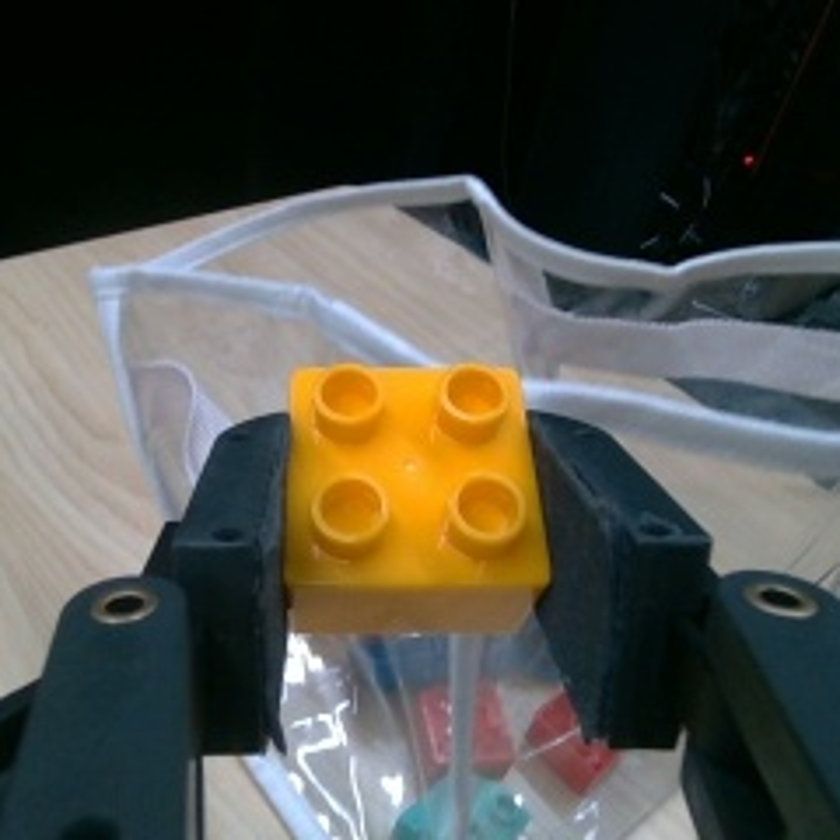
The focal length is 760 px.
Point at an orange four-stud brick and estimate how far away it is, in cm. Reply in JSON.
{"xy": [411, 502], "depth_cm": 9.7}
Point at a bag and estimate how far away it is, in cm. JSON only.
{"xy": [729, 351], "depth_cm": 30.0}
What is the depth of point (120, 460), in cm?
41.4
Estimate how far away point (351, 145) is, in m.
1.675
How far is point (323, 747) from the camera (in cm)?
30.3
